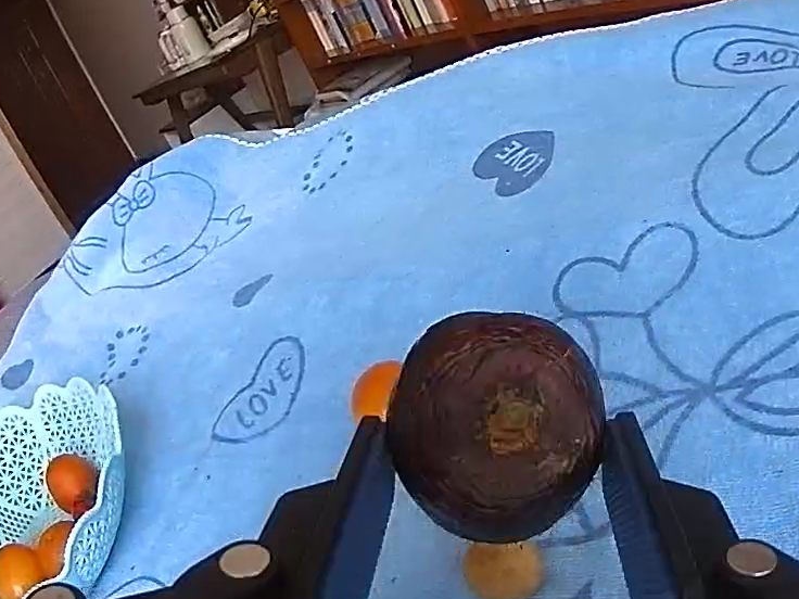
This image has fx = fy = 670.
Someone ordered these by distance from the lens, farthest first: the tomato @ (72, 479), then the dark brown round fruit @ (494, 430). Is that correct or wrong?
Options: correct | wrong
correct
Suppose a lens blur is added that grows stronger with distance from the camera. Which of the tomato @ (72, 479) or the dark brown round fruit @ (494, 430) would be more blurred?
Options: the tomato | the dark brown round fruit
the tomato
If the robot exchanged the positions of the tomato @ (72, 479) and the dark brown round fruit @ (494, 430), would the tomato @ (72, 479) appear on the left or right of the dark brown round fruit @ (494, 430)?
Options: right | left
right
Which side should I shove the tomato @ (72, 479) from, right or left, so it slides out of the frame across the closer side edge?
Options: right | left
right
